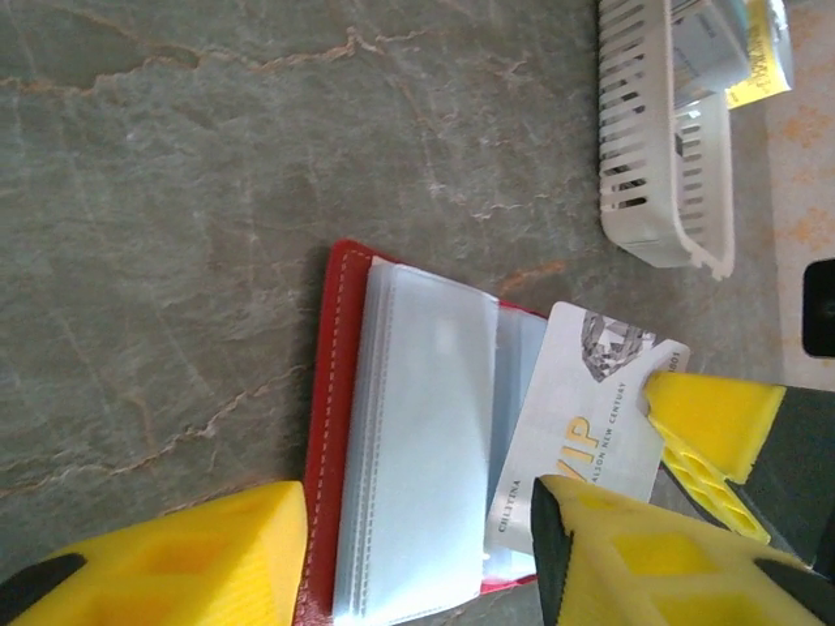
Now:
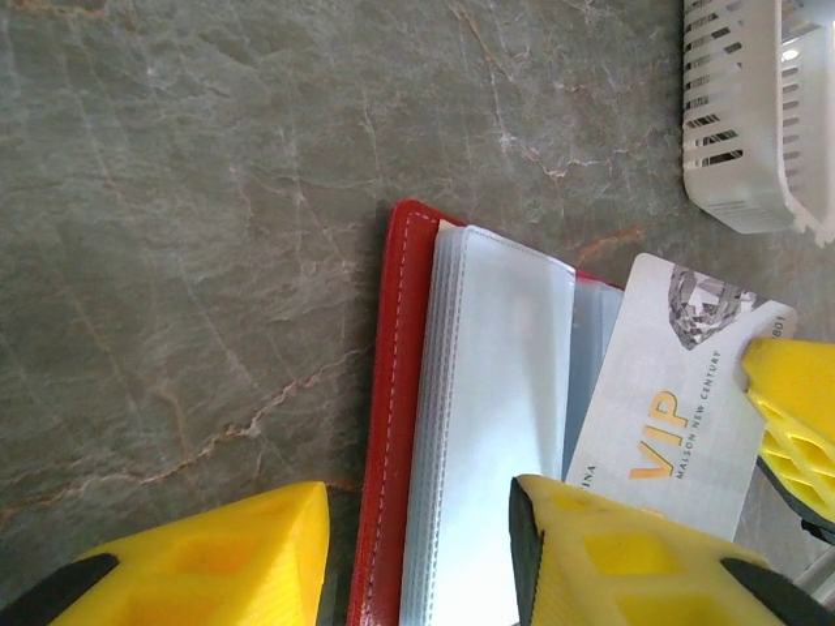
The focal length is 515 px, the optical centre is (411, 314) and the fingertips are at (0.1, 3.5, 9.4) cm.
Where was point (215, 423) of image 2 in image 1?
[177, 424]
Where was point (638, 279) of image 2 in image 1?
[556, 323]
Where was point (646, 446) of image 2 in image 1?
[563, 463]
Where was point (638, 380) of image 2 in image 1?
[556, 408]
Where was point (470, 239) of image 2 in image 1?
[399, 275]
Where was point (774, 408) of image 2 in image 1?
[669, 432]
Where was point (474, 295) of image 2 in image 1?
[402, 322]
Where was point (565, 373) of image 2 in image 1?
[489, 392]
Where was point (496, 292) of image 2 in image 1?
[423, 320]
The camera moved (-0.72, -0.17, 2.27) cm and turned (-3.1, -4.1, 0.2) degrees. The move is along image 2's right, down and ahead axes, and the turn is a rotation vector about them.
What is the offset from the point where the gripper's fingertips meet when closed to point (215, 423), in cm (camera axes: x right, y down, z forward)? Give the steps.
In image 1: (177, 424)
Lens distortion: small
Without the rotation = (177, 424) rotated by (3.1, 4.1, -0.2) degrees = (222, 393)
Disparity in y = 393 - 423 = -30 px
Pixels from centre = 393 - 314 = 79 px
Depth = (focal length * move down - pixels from centre * move ahead) / disparity = (515 * (-0.17) - 79 * 2.27) / (-30) = (-87.55 - 179.33) / (-30) = -266.88 / (-30) = 8.9 cm
Right of the camera = (x - centre x) * depth / focal length = (215 - 411) * 8.9 / 515 = -3.4 cm
Down from the camera = (y - centre y) * depth / focal length = (423 - 314) * 8.9 / 515 = 1.9 cm
Offset = (right, down, depth) - fingertips = (-3.4, 1.9, 8.9) - (0.1, 3.5, 9.4) = (-3.5, -1.6, -0.5) cm
Between the fingers? maybe
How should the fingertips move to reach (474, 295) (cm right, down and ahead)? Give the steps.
In image 1: (402, 322)
Lens distortion: small
Without the rotation = (402, 322) rotated by (3.1, 4.1, -0.2) degrees = (439, 294)
Disparity in x = 439 - 474 = -35 px
Pixels from centre = 439 - 411 = 28 px
Depth = (focal length * move right - pixels from centre * move ahead) / disparity = (515 * (-0.72) - 28 * 2.27) / (-35) = (-370.8 - 63.56) / (-35) = -434.36 / (-35) = 12.4 cm
Right of the camera = (x - centre x) * depth / focal length = (474 - 411) * 12.4 / 515 = 1.5 cm
Down from the camera = (y - centre y) * depth / focal length = (295 - 314) * 12.4 / 515 = -0.5 cm
Offset = (right, down, depth) - fingertips = (1.5, -0.5, 12.4) - (0.1, 3.5, 9.4) = (1.4, -4.0, 3.0) cm
Between the fingers? no
